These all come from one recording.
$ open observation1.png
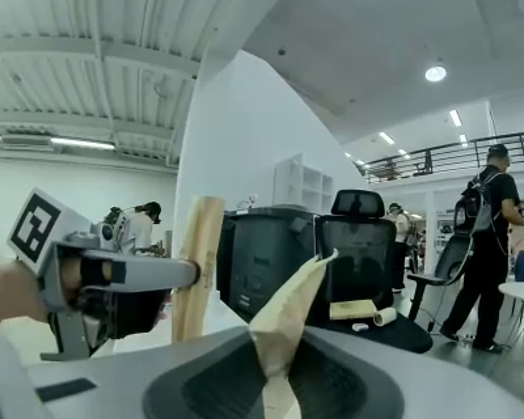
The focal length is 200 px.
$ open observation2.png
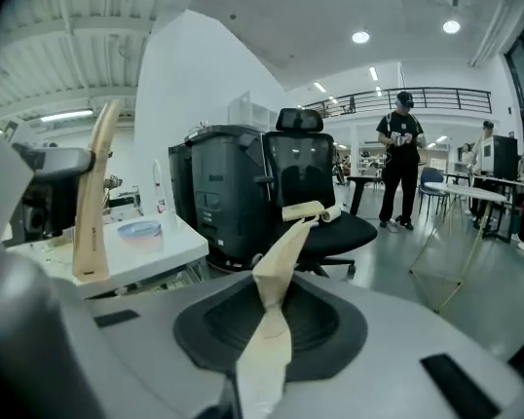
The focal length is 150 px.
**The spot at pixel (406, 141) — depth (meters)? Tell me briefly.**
Looks like 1.00 m.

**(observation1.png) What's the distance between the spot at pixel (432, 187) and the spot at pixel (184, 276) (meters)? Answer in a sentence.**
The distance is about 5.91 m.

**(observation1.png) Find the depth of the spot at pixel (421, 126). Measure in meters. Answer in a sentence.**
Its depth is about 4.84 m.

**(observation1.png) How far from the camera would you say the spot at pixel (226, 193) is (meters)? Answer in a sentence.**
I'd estimate 2.27 m.

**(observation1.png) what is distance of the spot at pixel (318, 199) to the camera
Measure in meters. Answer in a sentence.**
The camera is 2.80 m from the spot at pixel (318, 199).

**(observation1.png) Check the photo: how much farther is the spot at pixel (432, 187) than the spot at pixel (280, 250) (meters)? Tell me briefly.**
2.93 m behind.

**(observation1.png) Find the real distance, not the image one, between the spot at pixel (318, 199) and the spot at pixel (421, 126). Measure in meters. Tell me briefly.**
Roughly 5.19 m.

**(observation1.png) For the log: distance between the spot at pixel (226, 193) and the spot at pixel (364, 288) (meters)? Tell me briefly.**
~1.75 m

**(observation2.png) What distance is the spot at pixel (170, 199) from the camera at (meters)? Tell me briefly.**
Estimated at 1.04 m.

